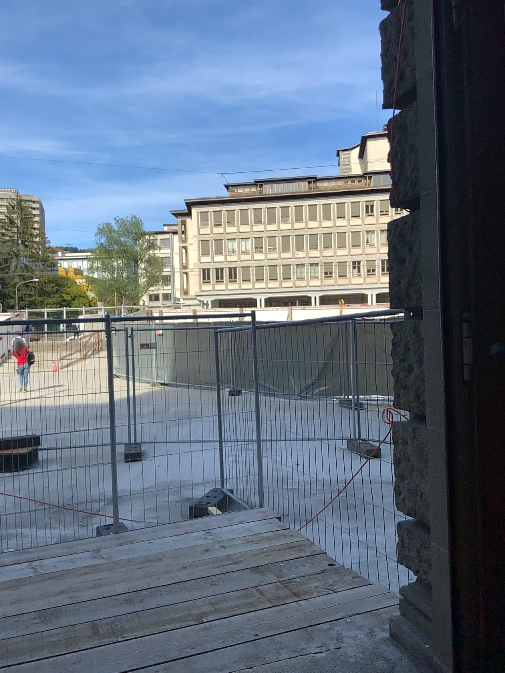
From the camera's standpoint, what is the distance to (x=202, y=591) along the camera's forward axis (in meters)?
3.39

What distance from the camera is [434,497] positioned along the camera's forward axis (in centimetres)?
246

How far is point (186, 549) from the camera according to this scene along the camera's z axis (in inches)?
161

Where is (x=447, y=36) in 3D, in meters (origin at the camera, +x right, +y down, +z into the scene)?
(0.68, -1.02, 1.96)

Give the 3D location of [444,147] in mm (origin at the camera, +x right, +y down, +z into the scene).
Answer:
(684, -645, 1989)

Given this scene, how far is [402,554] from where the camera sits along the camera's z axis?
2861mm

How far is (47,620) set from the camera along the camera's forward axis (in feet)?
10.2

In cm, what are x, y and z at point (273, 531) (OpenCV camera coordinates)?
(17, 158, 440)

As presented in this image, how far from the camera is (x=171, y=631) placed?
2.96m

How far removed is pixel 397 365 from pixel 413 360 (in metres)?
0.17

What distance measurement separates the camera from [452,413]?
6.56 feet

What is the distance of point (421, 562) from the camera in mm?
2604

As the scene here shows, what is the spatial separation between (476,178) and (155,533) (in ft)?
12.3

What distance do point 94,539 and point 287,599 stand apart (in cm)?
187

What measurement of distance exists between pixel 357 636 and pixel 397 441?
39.6 inches

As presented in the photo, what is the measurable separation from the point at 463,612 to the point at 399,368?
117cm

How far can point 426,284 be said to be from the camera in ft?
8.03
